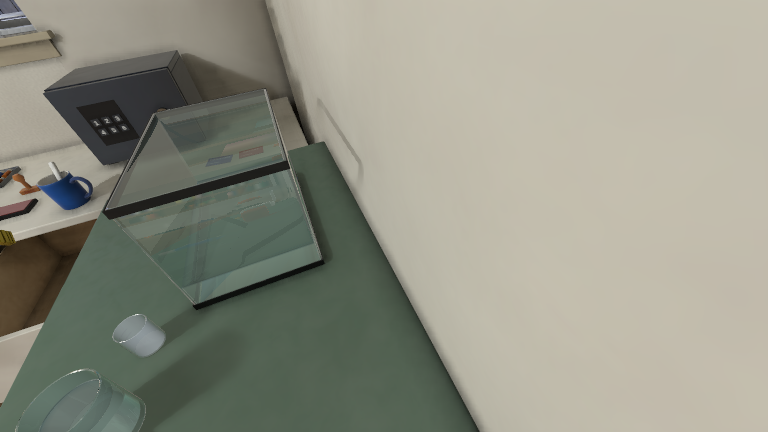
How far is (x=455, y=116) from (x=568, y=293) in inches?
4.10

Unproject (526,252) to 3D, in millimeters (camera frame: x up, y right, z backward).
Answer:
(-18, 69, -147)

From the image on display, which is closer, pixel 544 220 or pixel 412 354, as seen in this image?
pixel 544 220

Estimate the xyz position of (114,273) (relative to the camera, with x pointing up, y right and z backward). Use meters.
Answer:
(-0.102, -0.476, -0.535)

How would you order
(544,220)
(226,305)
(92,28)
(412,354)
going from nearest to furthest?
(544,220) < (412,354) < (226,305) < (92,28)

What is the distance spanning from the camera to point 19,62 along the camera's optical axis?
3.568ft

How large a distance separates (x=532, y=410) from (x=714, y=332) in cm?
14.6

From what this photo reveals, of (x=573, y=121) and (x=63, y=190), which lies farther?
(x=63, y=190)

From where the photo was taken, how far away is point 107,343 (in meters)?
0.43

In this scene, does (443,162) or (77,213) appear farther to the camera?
(77,213)

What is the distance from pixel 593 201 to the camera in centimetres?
10.4

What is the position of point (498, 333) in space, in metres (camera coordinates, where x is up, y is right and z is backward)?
(-0.079, 0.077, -0.204)

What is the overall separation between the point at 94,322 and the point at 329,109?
0.51 m

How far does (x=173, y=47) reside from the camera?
1.23 metres

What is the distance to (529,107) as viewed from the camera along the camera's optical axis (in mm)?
117

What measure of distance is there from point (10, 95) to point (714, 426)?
1904mm

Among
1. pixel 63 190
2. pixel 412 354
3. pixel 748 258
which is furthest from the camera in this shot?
pixel 63 190

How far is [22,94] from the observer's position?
3.770 feet

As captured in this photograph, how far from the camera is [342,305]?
0.44 m

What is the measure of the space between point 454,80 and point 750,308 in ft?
0.45

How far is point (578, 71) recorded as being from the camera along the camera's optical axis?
94 millimetres

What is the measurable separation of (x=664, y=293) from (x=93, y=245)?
830 millimetres

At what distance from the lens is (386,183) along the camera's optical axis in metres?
0.35
